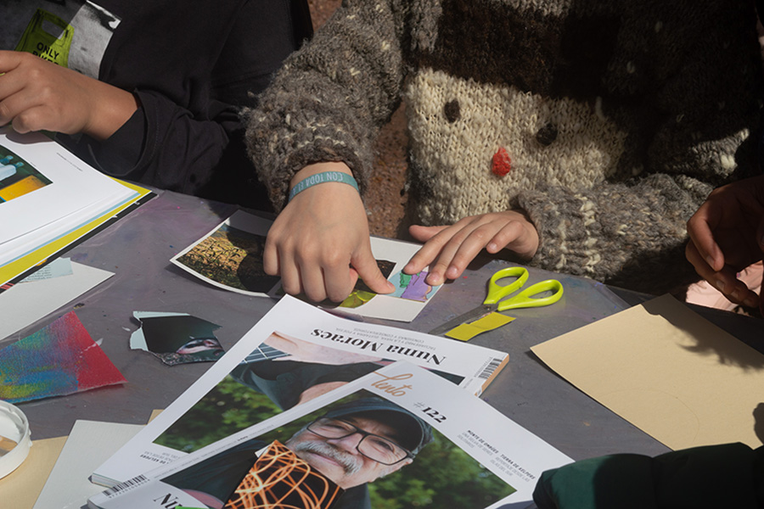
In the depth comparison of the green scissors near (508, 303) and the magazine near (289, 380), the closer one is the magazine.
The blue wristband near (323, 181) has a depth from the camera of 63.3 centimeters.
